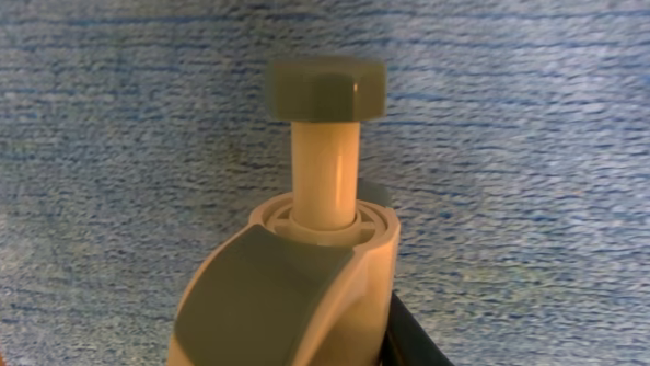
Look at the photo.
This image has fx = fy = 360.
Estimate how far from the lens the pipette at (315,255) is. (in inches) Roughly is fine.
Approximately 3 in.
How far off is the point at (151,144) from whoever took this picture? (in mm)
Approximately 116 mm.
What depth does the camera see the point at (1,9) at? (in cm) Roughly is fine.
Approximately 11 cm.
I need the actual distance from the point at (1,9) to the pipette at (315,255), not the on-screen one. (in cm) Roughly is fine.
Approximately 13 cm.
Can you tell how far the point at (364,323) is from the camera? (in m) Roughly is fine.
Approximately 0.07 m.
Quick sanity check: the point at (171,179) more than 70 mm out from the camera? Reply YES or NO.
YES.
